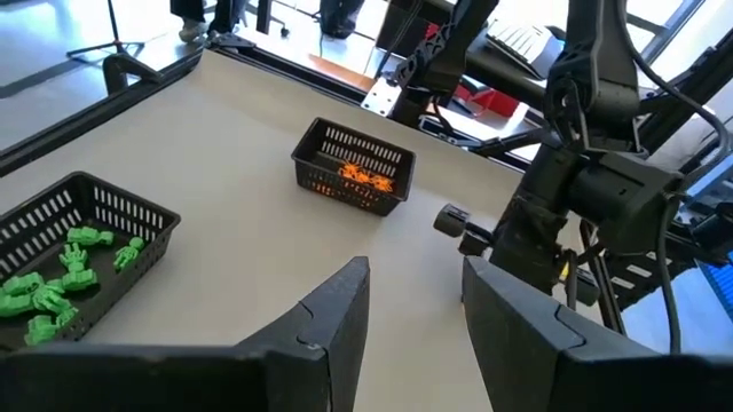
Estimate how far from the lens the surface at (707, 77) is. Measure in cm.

49.1

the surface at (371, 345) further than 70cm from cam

no

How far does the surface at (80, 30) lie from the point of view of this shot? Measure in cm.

213.2

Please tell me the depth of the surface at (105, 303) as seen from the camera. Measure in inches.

11.9

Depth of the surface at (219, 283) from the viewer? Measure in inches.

14.3

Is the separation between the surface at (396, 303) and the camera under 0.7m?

yes

